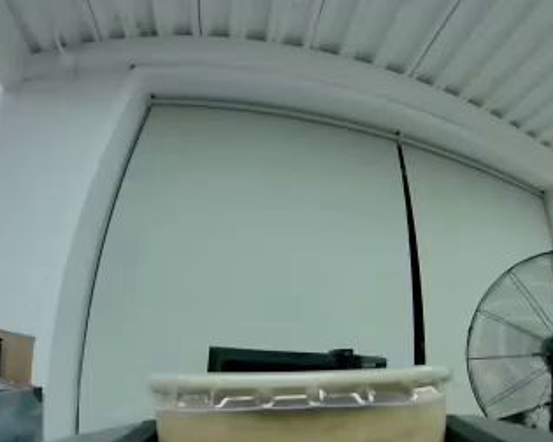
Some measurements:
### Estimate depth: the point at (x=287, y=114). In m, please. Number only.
1.86

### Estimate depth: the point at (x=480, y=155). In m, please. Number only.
1.92

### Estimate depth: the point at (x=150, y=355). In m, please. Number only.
1.07

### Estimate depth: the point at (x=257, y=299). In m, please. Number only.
1.25

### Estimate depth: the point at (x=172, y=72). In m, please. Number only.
1.71

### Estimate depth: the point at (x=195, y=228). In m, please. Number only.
1.40

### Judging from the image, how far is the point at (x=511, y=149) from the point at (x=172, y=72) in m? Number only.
2.67

